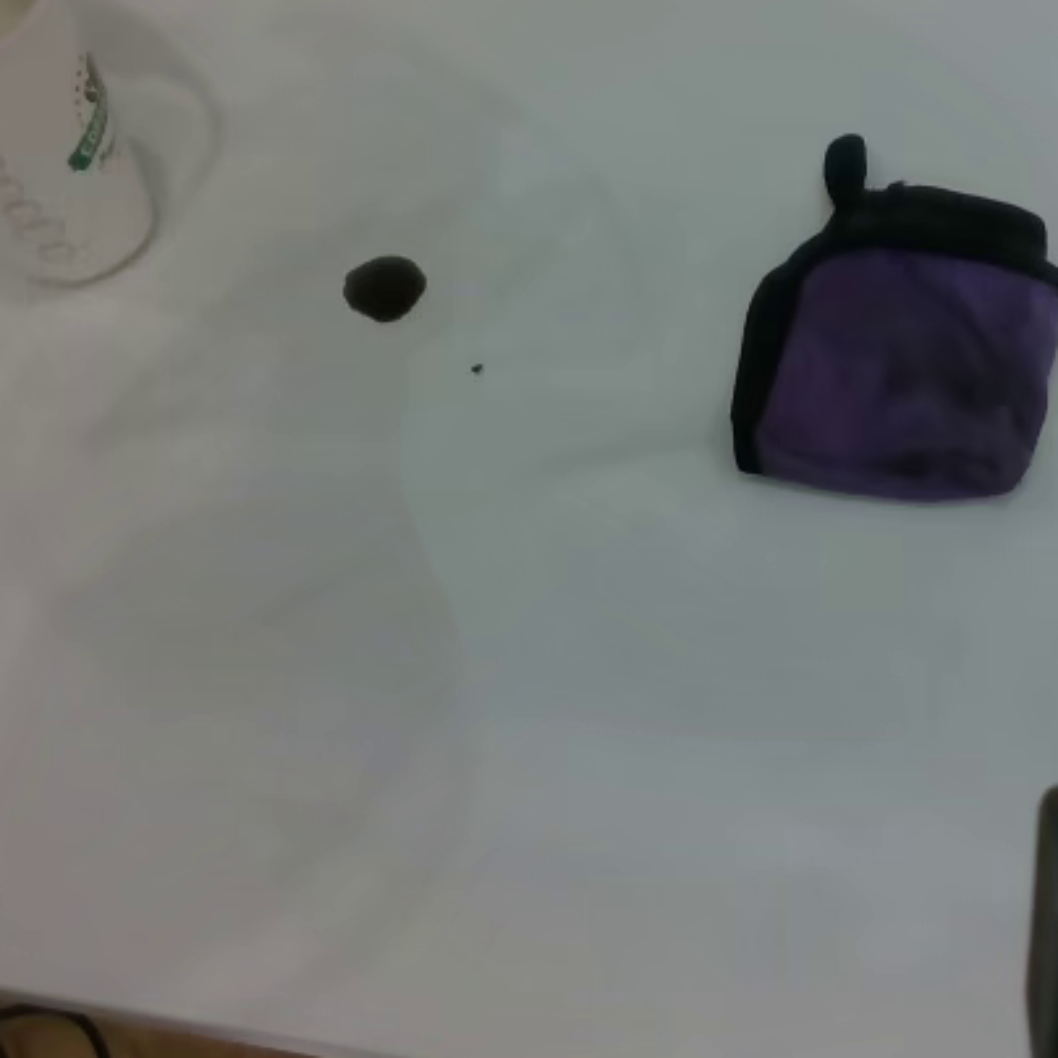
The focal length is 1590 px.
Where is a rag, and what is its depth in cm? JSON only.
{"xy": [904, 360], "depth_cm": 55.9}
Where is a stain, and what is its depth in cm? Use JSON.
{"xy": [383, 289], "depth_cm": 61.3}
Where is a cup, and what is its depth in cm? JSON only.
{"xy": [17, 95], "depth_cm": 54.2}
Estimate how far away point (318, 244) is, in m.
0.626
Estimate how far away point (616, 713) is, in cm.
51.0
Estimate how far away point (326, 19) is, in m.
0.696
